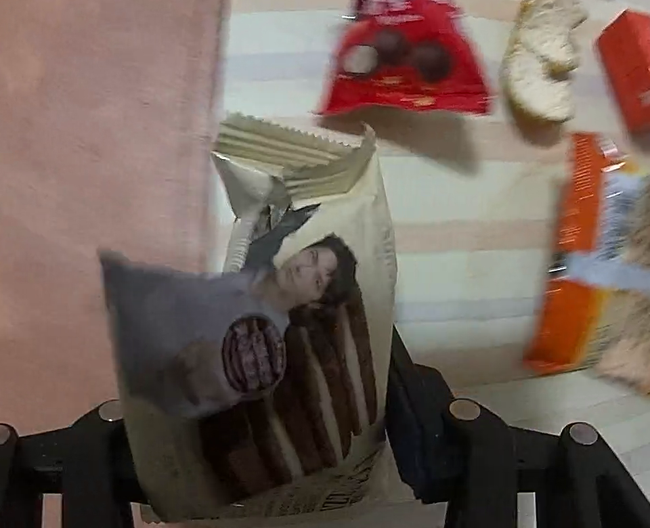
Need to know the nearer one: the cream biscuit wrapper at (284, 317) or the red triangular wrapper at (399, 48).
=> The cream biscuit wrapper.
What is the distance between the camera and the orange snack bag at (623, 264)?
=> 110 millimeters.
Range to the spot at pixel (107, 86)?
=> 131 millimeters.
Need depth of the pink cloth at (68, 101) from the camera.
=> 131 millimeters.
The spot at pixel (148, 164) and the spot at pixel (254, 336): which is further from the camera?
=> The spot at pixel (148, 164).
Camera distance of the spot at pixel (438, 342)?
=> 126 millimeters.
